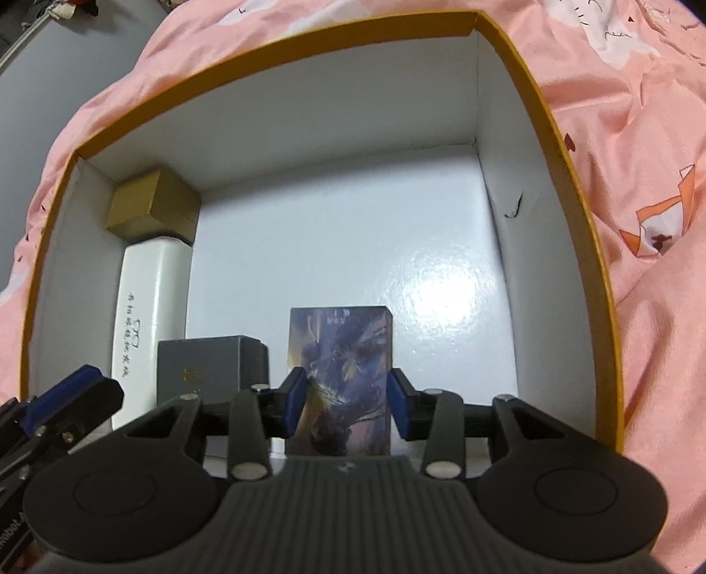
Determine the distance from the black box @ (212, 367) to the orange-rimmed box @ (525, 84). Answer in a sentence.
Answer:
I'd say 212 millimeters.
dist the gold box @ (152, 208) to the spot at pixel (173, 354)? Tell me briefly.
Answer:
approx 106 millimeters
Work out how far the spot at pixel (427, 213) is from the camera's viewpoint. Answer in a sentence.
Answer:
It's 206 millimeters away.
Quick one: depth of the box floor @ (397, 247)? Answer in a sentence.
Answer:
The box floor @ (397, 247) sits about 206 millimeters away.
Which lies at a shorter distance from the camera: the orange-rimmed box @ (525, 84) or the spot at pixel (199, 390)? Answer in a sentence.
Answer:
Pretty sure it's the orange-rimmed box @ (525, 84).
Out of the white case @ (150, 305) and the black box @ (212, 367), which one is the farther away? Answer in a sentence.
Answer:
The white case is more distant.
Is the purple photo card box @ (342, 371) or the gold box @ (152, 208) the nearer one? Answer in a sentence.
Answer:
The purple photo card box sits closer.
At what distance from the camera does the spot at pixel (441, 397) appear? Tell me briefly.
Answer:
Around 92 millimeters.
